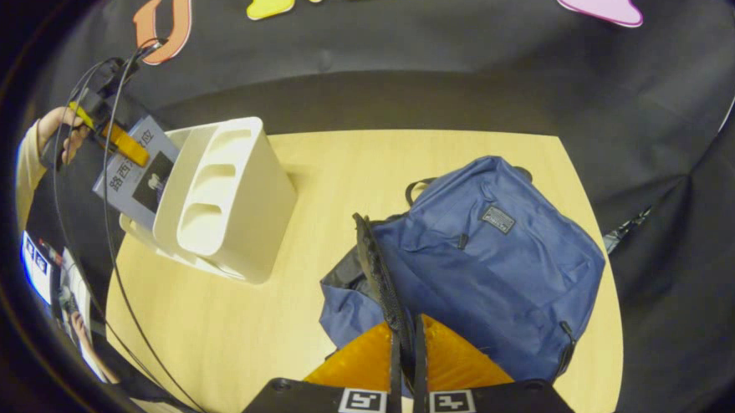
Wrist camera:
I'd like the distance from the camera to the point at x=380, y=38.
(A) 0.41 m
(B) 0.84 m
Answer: A
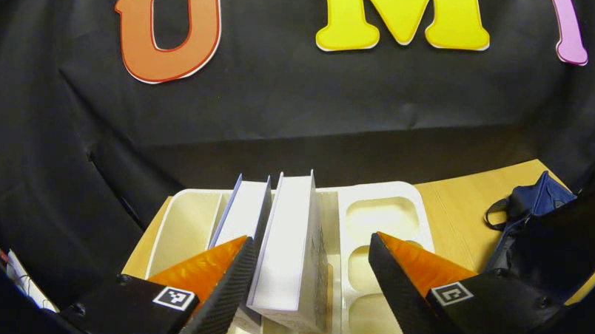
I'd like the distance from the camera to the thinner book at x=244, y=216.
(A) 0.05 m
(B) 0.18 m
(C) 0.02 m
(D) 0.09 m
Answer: B
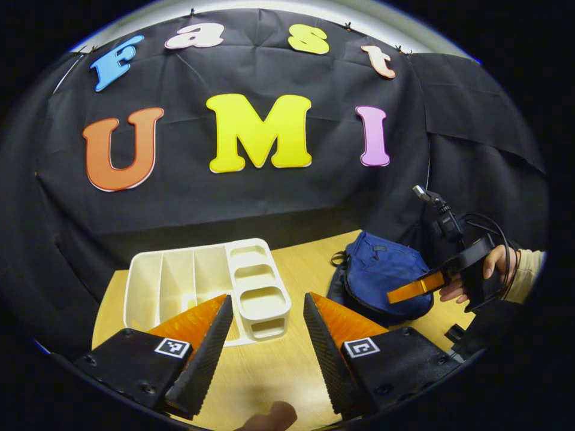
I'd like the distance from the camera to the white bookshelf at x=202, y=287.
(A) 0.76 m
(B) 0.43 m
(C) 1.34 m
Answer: B
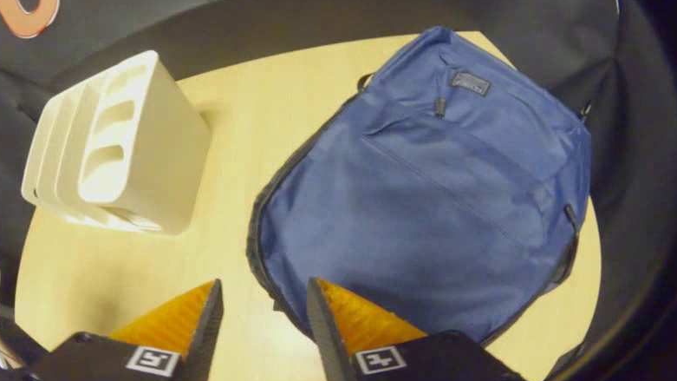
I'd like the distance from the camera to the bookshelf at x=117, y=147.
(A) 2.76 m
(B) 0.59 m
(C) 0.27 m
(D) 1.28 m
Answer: C
